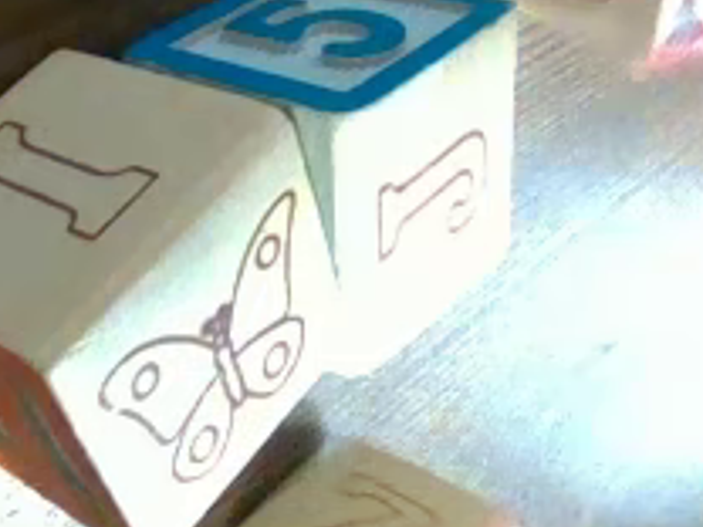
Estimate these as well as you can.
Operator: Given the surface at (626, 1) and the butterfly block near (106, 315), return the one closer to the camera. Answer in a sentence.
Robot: The closer one is the butterfly block near (106, 315).
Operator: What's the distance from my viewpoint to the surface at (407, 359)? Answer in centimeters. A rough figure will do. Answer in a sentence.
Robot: It's 19 cm away.
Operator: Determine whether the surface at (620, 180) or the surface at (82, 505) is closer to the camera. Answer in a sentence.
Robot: That's the surface at (82, 505).
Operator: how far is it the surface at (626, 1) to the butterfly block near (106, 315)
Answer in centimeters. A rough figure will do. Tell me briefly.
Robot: roughly 10 cm
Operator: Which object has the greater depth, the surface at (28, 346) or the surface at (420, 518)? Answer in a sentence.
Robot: My answer is the surface at (420, 518).
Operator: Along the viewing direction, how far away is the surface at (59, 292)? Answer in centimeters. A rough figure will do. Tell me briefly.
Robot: Maybe 8 cm.
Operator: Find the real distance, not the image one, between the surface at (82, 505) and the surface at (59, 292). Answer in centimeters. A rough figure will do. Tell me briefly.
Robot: Best guess: 2 cm.
